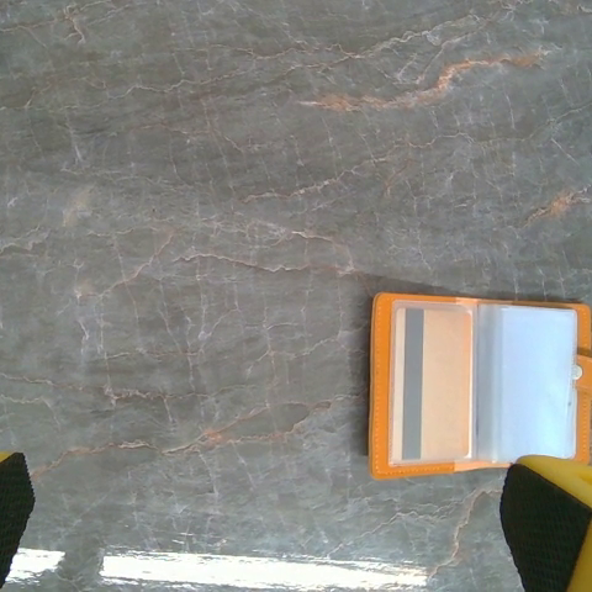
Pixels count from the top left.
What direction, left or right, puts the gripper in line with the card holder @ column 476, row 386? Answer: Easy: right.
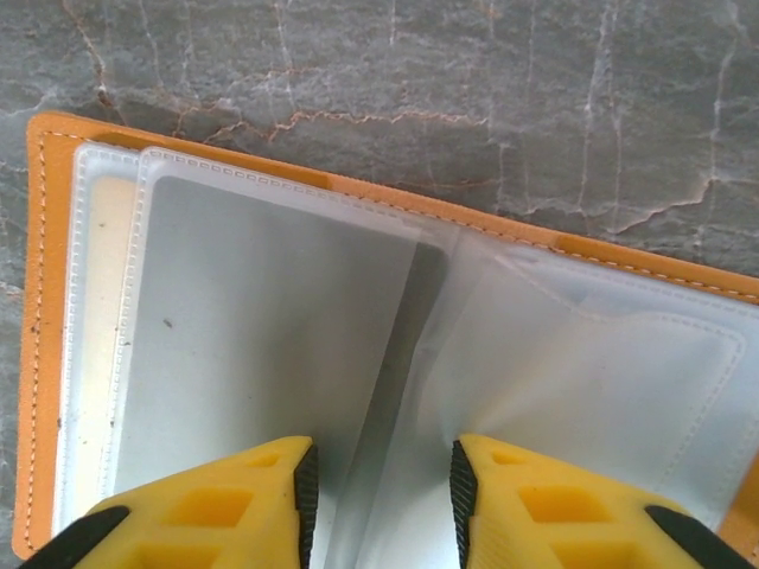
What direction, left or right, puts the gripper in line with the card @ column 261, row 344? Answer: Easy: left.
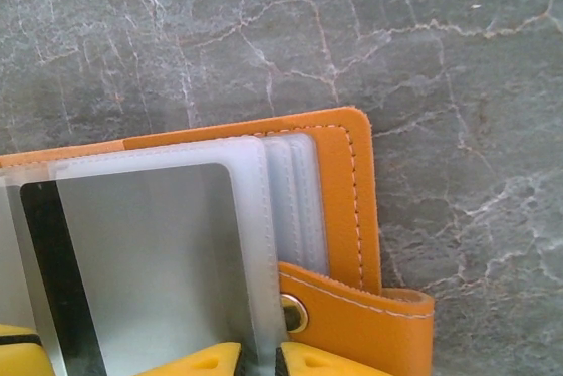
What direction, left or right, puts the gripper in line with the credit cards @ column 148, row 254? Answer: Easy: left.
